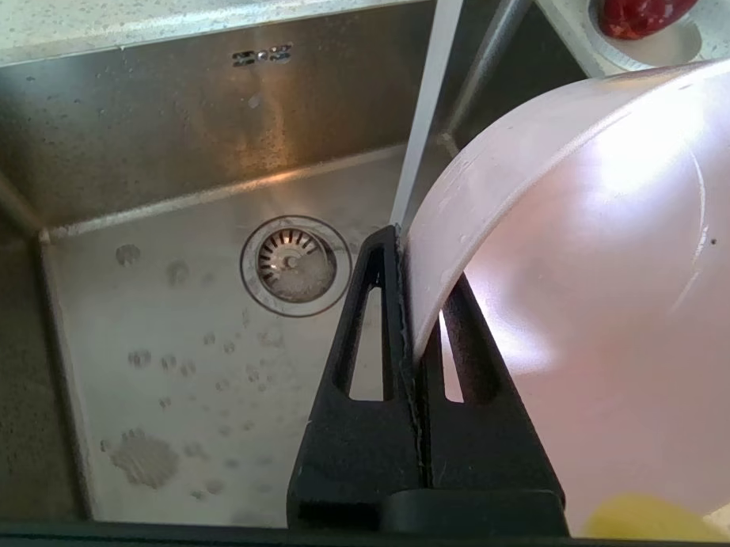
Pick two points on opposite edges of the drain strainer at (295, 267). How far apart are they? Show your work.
Real size: about 10.9 cm
Endpoints: (295, 216), (295, 316)
Apparent size = 316 - 216 = 100 px
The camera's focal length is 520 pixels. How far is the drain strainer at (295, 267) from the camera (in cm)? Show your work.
Depth = focal length * real size / apparent size = 520 * 10.9 / 100 = 56.7 cm
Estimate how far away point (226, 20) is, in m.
0.37
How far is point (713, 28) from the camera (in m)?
0.44
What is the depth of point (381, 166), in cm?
58.9
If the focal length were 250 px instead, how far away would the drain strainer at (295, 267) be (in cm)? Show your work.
Depth = focal length * real size / apparent size = 250 * 10.9 / 100 = 27.2 cm
